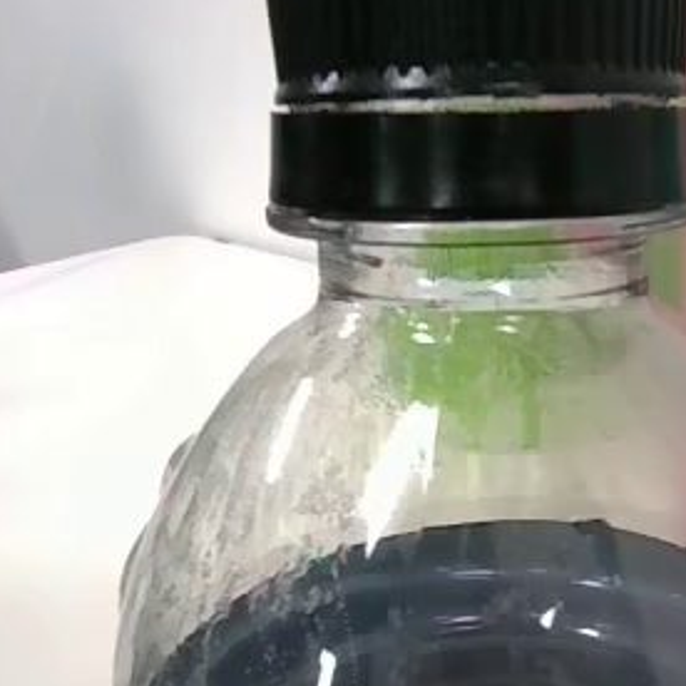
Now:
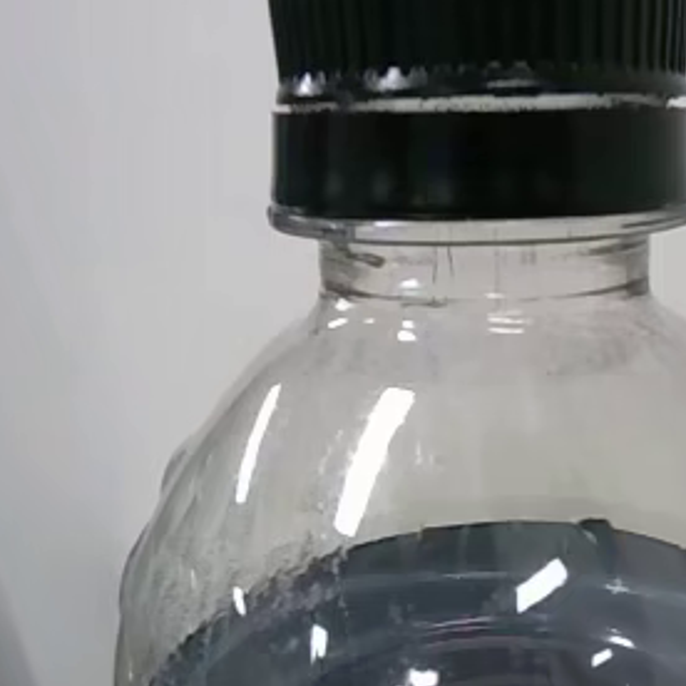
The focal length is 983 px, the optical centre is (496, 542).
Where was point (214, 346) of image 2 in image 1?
out of view
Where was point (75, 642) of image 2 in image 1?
[77, 209]
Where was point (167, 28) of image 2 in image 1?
out of view
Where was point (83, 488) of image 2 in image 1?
out of view
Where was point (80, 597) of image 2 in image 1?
[80, 148]
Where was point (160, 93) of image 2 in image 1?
out of view
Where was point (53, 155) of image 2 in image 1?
out of view
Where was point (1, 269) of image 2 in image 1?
out of view
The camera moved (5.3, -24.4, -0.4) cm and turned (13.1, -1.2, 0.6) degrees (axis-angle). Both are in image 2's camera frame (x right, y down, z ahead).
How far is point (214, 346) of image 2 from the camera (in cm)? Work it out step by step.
In image 1: out of view, so can't triangulate
Estimated depth ≈ 78.0 cm
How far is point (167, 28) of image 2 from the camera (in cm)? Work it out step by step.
In image 1: out of view, so can't triangulate
Estimated depth ≈ 70.1 cm
